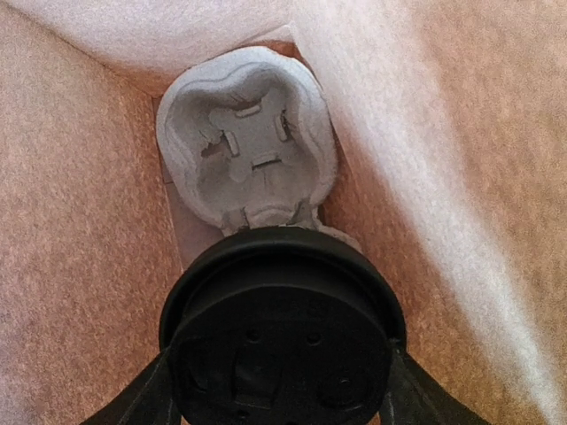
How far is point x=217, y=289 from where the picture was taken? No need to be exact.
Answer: ~84 mm.
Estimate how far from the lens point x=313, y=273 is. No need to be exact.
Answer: ~86 mm.
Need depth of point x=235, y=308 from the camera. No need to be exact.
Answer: ~78 mm.
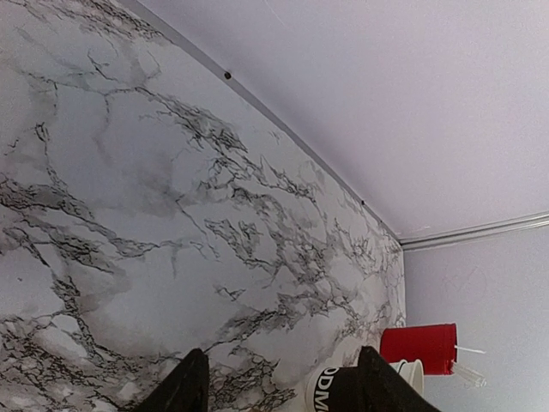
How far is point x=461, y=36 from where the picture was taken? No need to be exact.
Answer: ~240 mm.
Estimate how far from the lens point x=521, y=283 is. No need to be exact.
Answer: ~609 mm.
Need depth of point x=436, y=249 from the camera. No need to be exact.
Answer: ~815 mm.
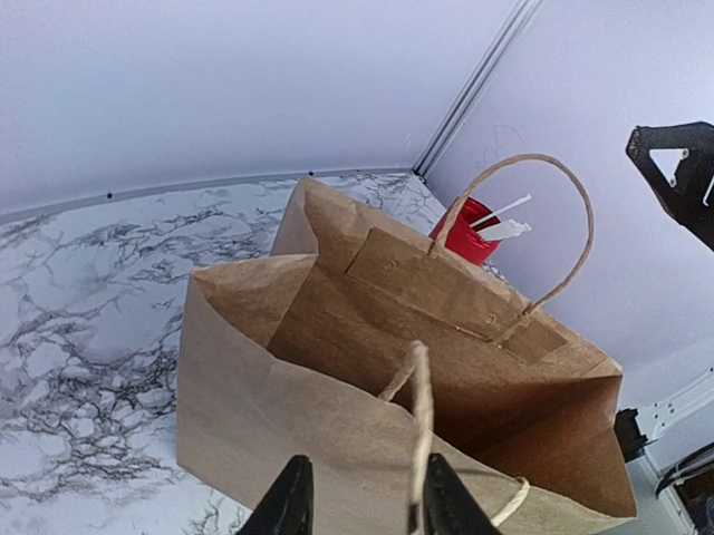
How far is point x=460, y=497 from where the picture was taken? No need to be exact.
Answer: ~69 mm.
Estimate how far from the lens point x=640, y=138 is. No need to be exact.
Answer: ~150 mm.
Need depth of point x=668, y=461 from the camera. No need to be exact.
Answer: ~579 mm.
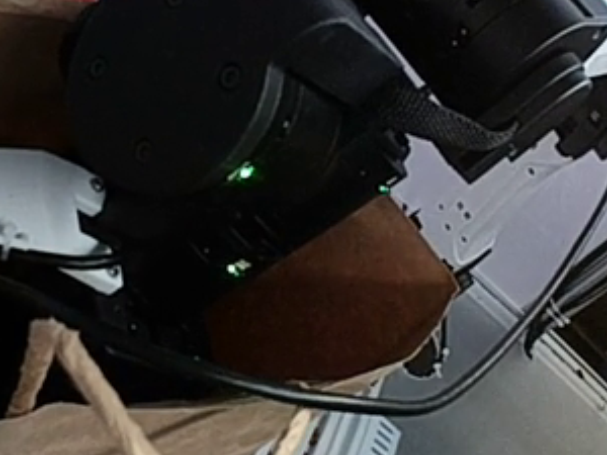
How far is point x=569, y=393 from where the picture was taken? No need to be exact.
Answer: ~897 mm.
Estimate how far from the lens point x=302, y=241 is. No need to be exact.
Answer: ~233 mm.
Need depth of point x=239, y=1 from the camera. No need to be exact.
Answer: ~147 mm.
